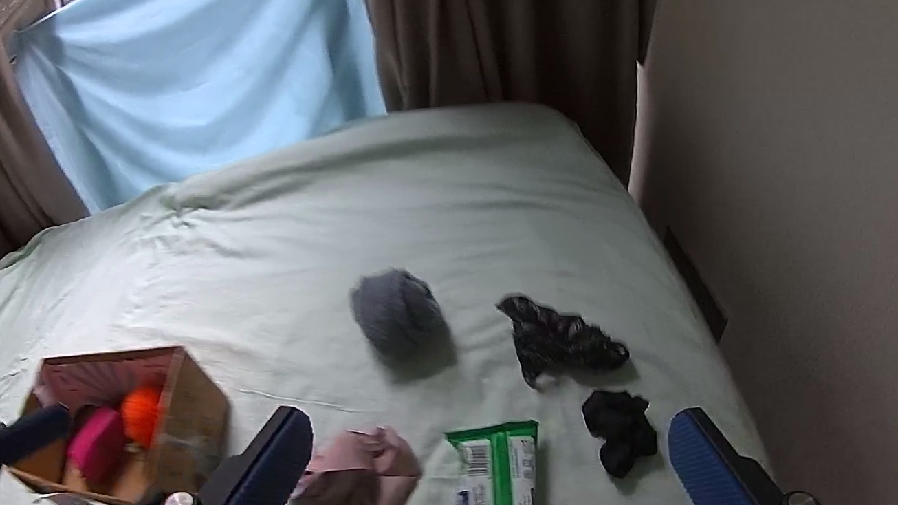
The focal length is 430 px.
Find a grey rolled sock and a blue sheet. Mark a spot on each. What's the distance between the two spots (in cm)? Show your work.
Grey rolled sock: pixel (398, 321), depth ≈ 38.0 cm
Blue sheet: pixel (212, 43), depth ≈ 74.7 cm
Gap across the image ≈ 87.7 cm
Depth gap = 74.7 − 38.0 = 36.7 cm
Total distance = √(gap across the image² + depth gap²) = √(87.7² + 36.7²) = 95.1 cm
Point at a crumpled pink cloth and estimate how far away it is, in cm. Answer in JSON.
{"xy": [367, 466], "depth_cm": 30.6}
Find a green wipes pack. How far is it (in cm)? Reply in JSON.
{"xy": [498, 493], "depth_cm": 28.5}
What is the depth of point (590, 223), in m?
0.530
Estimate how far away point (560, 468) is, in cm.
32.2
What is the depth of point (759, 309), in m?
0.521
